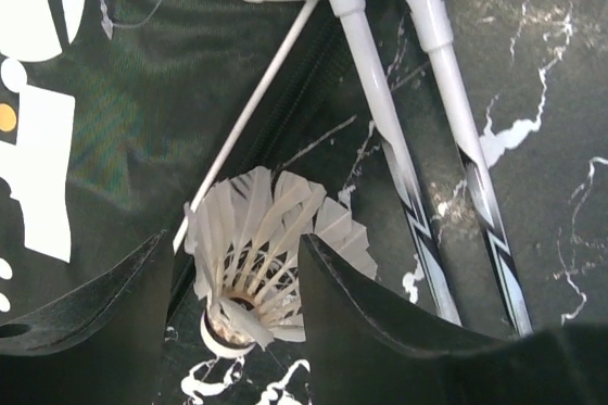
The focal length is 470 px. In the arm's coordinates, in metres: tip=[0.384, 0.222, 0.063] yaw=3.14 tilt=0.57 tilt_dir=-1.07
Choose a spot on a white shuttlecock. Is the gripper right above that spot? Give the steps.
White shuttlecock: at (250, 223)
Going straight down, the gripper lands at: (250, 220)
Error right in the image ~ -0.001 m
Error up in the image ~ -0.001 m
Image right, in the arm's axes = (cos(yaw), sin(yaw)) = (cos(3.14), sin(3.14)) = (-1.000, 0.002)
Image up, in the arm's axes = (-sin(yaw), cos(yaw)) = (-0.002, -1.000)
Move = error right * image right + error up * image up = -0.001 * (-1.000, 0.002) + (-0.001) * (-0.002, -1.000) = (0.001, 0.001) m
Goal = tip + move = (0.384, 0.222) + (0.001, 0.001) = (0.385, 0.223) m
Length of the move = sqrt(0.001**2 + 0.001**2) = 0.001 m
Lined up (within 0.02 m)? 0.001 < 0.02, so yes
